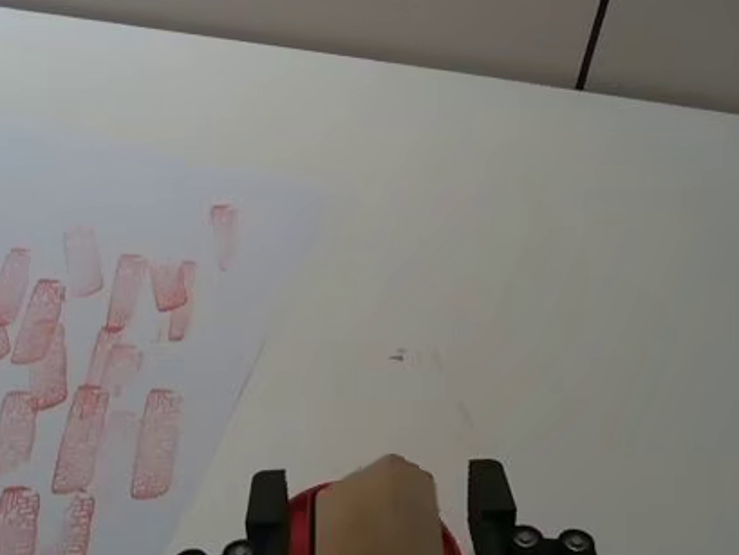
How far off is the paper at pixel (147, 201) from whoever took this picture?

approx. 314 mm

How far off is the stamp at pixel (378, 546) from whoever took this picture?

approx. 155 mm

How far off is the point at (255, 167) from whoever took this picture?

approx. 332 mm

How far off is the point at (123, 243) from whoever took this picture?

approx. 297 mm

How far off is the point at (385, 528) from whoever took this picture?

approx. 158 mm

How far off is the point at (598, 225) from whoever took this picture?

approx. 319 mm

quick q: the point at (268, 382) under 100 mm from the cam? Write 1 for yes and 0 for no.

0

